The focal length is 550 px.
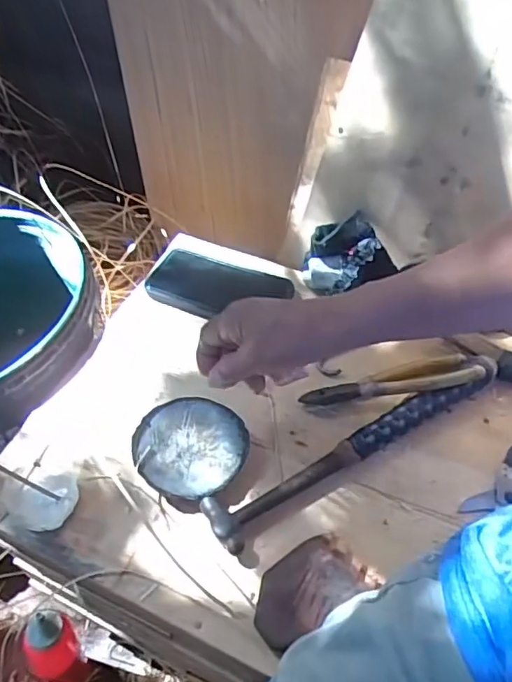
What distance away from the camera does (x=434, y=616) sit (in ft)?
1.062

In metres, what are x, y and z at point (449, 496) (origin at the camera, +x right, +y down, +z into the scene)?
(0.165, 0.133, 0.469)

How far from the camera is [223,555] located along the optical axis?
446 millimetres

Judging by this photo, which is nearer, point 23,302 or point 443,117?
point 443,117

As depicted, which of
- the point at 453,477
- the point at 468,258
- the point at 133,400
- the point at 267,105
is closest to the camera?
the point at 468,258

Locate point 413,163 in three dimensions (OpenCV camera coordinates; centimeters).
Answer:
(16.4, -18.5, 57.2)

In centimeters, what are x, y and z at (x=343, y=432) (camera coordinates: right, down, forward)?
(8.2, 8.6, 51.1)

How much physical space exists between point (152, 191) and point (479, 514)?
648 millimetres

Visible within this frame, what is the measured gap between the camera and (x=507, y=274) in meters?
0.347

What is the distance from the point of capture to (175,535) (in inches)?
17.86

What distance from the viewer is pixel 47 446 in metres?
0.493

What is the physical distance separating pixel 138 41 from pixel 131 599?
661 mm

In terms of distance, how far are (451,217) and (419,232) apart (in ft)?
0.118

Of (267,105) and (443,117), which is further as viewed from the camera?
(267,105)

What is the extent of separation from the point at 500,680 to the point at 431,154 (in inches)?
18.44

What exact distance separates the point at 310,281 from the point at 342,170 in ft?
0.411

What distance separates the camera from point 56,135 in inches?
39.75

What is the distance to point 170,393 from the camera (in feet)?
1.759

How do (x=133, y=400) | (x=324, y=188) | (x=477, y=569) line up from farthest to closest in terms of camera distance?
(x=324, y=188)
(x=133, y=400)
(x=477, y=569)

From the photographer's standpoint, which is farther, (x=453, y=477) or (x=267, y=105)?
(x=267, y=105)

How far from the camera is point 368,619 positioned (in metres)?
0.348

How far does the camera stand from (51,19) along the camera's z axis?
0.818m

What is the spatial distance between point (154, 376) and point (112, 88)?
22.60 inches
